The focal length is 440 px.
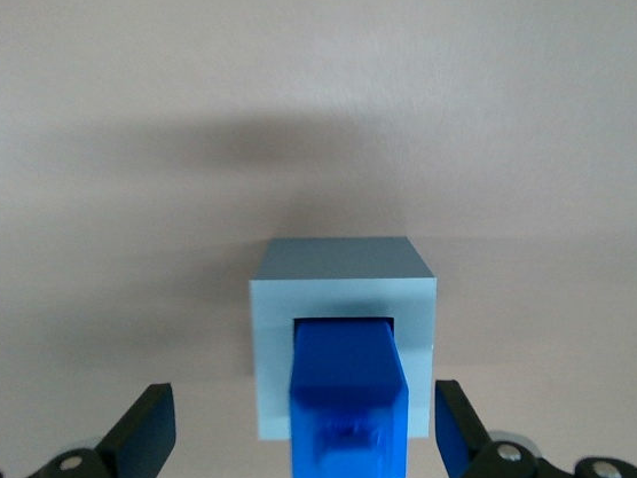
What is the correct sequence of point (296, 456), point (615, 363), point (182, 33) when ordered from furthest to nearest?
point (615, 363)
point (182, 33)
point (296, 456)

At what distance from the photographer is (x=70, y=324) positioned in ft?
1.010

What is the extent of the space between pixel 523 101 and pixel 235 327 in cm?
23.8

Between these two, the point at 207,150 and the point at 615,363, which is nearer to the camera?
the point at 207,150

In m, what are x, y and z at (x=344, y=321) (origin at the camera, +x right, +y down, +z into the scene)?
(0.013, 0.041, 0.219)

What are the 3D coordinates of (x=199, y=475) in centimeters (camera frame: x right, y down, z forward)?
(-8.8, 17.6, 33.5)

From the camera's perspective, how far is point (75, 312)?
30.5 cm

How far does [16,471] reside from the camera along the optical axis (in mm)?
336

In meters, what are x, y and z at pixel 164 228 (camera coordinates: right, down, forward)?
(-0.100, -0.007, 0.290)

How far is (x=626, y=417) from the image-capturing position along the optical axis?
1.041 feet

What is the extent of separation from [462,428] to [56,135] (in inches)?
11.17

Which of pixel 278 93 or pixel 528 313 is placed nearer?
pixel 278 93

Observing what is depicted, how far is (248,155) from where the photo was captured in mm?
278

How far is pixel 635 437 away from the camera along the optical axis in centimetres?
32.1

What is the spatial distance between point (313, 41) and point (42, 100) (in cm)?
16.9

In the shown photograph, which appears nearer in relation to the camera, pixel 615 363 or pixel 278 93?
pixel 278 93

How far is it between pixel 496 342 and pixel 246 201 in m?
0.197

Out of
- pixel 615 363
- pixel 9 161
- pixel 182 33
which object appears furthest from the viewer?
pixel 615 363

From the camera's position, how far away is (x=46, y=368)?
31.6cm

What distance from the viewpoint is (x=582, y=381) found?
0.311 metres

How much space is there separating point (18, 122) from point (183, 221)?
116 mm

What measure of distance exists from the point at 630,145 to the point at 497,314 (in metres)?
0.139

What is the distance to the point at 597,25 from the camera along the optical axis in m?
0.255
